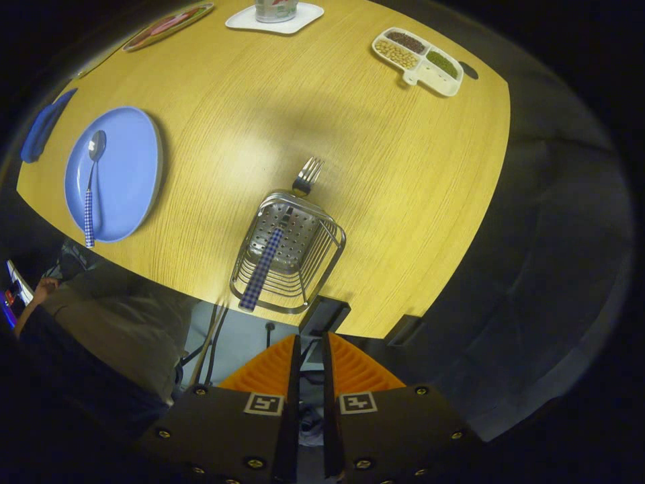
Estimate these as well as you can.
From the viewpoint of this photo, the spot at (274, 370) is 3.4 inches away.
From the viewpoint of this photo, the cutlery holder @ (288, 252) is 11.2 inches away.
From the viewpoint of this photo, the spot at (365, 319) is 13.6 inches away.
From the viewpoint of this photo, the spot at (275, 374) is 3.3 inches away.
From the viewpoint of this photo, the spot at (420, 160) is 10.3 inches away.
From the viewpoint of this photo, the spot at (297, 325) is 12.8 inches away.
